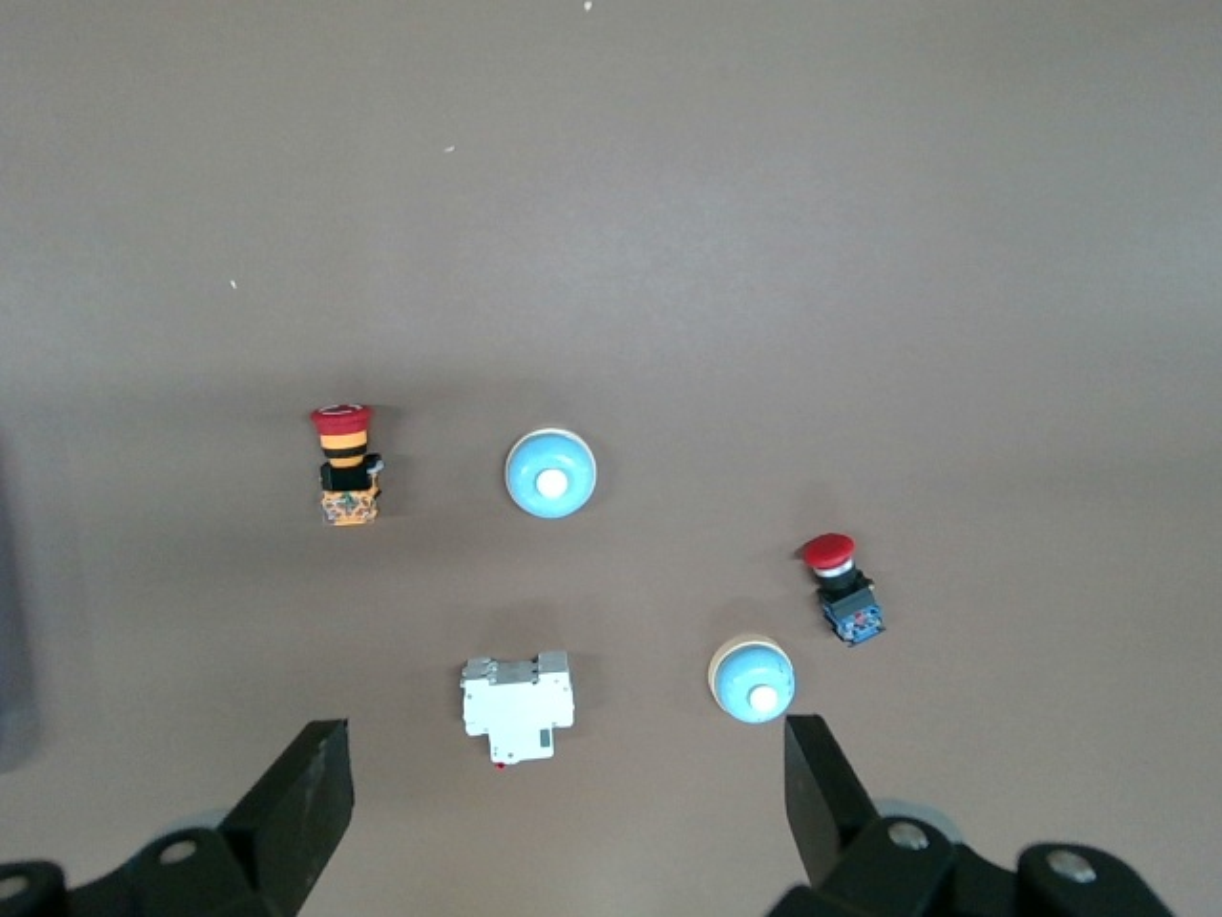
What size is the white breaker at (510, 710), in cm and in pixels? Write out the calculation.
Actual span ≈ 7.8 cm
Edge pixels: (462, 714), (572, 705)
Apparent span = √((572 − 462)² + (714 − 705)²) = 110 px
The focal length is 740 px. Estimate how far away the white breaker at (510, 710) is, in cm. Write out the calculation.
Depth = focal length × actual span / apparent span = 740 × 7.8 / 110 = 52.5 cm
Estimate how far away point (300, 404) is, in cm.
50.2
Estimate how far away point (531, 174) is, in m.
0.489
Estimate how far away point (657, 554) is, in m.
0.551
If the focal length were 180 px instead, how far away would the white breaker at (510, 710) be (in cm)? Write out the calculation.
Depth = focal length × actual span / apparent span = 180 × 7.8 / 110 = 12.8 cm
